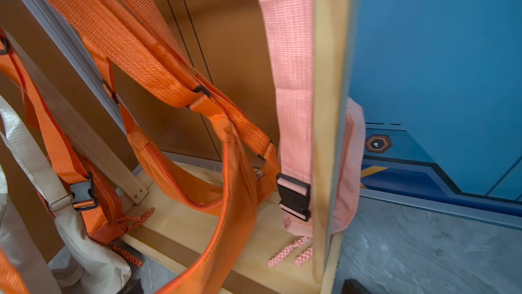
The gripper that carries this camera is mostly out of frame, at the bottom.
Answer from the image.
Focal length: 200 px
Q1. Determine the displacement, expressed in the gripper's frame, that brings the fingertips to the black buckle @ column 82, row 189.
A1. 29.9 centimeters to the left, 10.4 centimeters down and 26.1 centimeters forward.

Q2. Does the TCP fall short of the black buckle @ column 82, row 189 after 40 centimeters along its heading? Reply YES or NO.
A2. NO.

